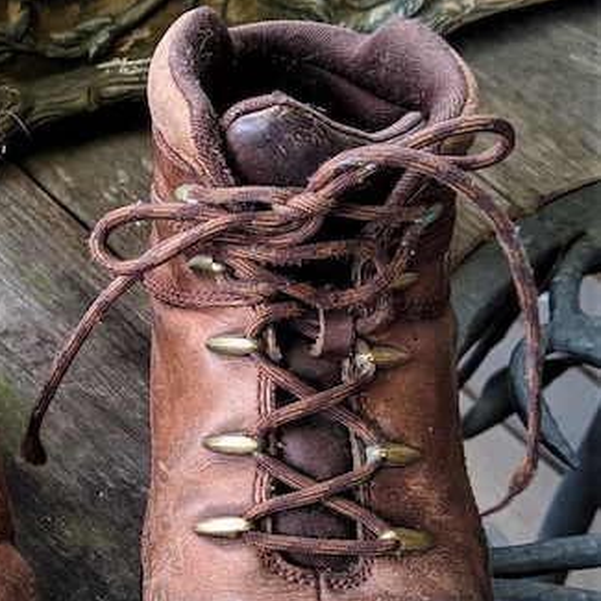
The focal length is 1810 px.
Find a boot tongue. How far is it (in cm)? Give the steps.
Pixel: (291, 161)
Opposite edges: (291, 98), (320, 568)
Span in the image = sqrt((320 - 291)**2 + (568 - 98)**2) = 471 px
Actual span ~ 14.2 cm
Distance from the camera = focal length * actual span / span in the image = 1810 * 14.2 / 471 = 54.6 cm
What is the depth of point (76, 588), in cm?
62.0
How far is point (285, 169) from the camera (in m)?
0.546
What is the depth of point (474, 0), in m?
0.825
